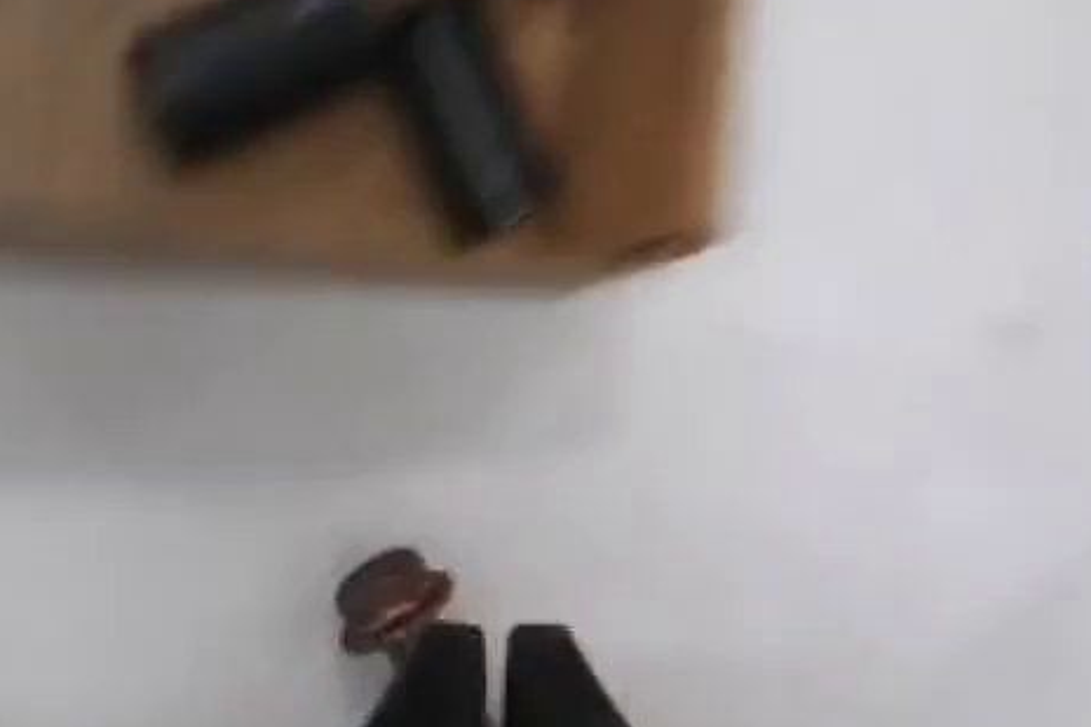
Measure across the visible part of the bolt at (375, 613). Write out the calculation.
Real span ≈ 2.0 cm
Edges: (342, 647), (425, 564)
Span in the image = √((425 − 342)² + (647 − 564)²) = 117 px
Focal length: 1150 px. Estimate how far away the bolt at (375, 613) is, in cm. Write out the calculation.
Distance = focal length × real span / span in the image = 1150 × 2.0 / 117 = 19.7 cm
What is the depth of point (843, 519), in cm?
25.6
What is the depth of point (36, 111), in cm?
18.5
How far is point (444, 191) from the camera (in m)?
0.204
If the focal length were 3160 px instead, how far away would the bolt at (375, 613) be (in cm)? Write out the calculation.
Distance = focal length × real span / span in the image = 3160 × 2.0 / 117 = 54.0 cm
